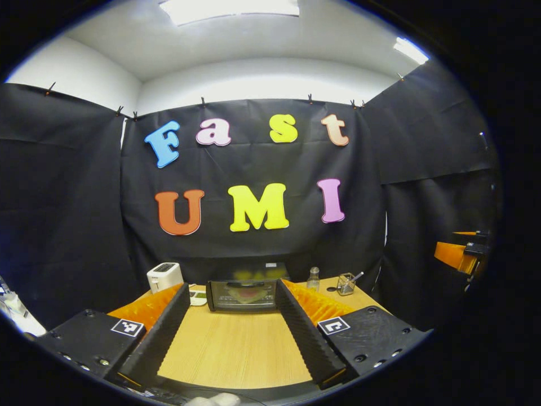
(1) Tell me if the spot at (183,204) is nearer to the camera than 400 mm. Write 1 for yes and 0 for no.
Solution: 0
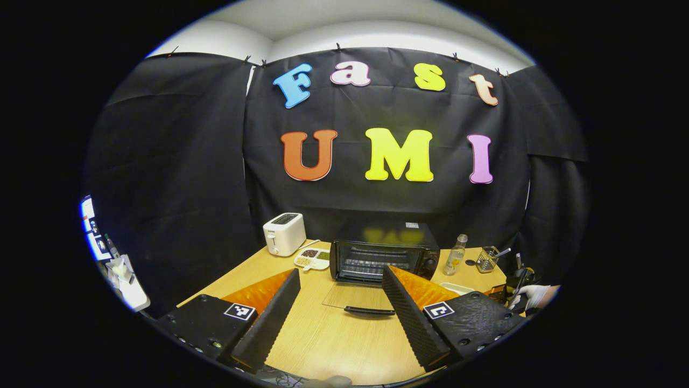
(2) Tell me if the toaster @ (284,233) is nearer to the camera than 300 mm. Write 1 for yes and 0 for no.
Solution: 0
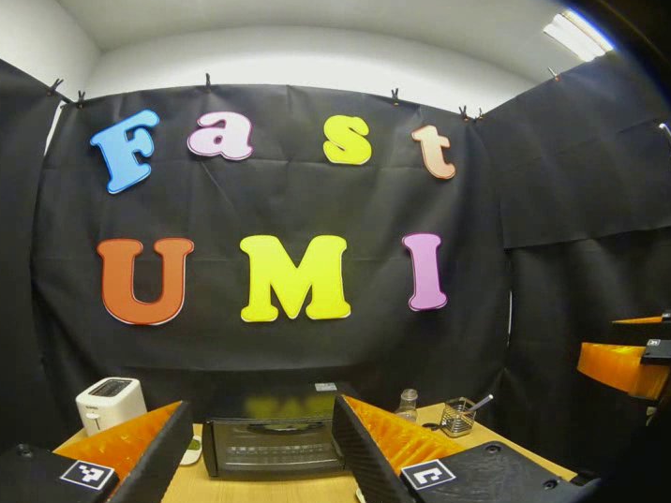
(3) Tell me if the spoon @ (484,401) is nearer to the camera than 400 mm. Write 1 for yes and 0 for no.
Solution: 0
